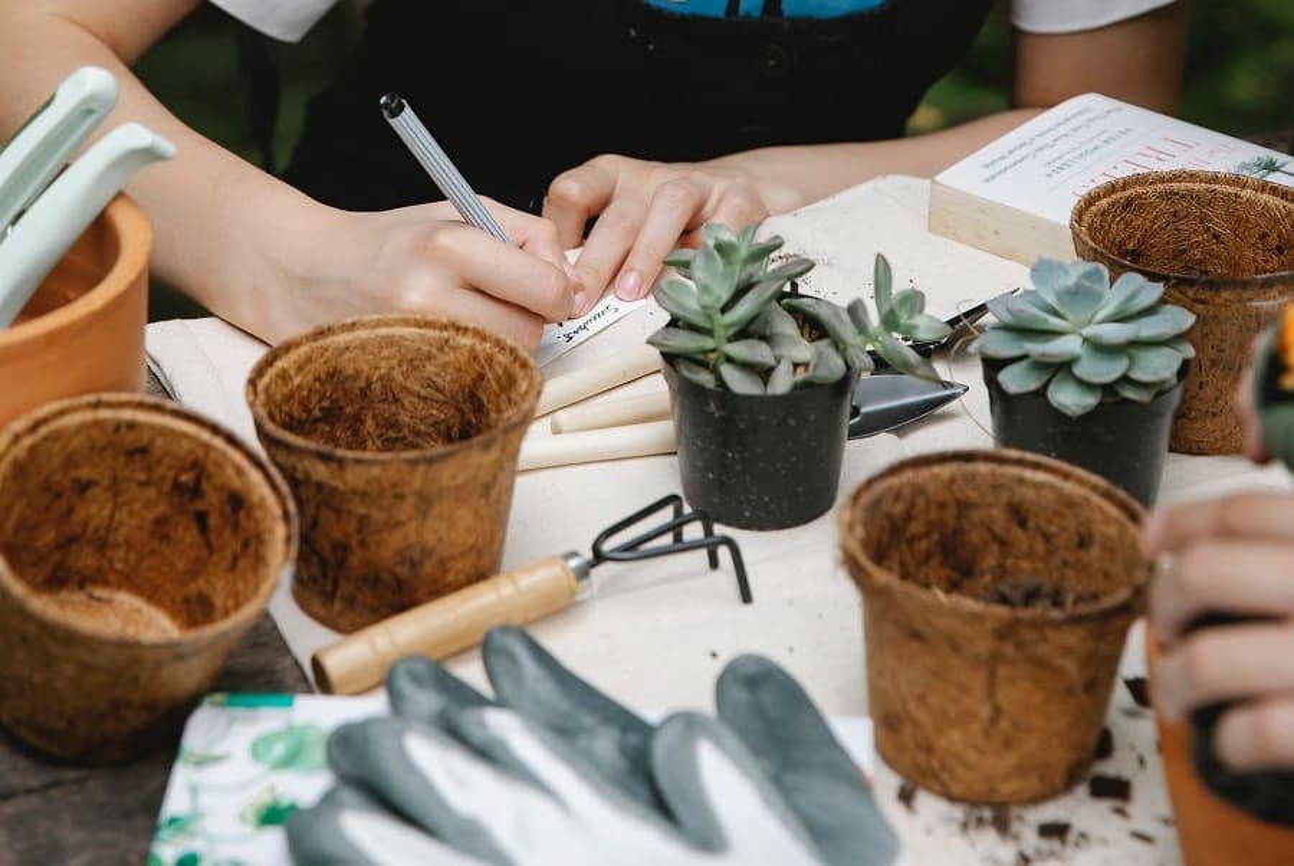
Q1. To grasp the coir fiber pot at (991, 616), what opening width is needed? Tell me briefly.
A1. Around 8.7 cm across.

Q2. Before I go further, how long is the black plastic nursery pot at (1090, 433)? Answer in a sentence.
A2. That's around 6.5 cm.

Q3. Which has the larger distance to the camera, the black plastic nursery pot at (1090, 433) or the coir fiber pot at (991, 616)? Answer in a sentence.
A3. That's the black plastic nursery pot.

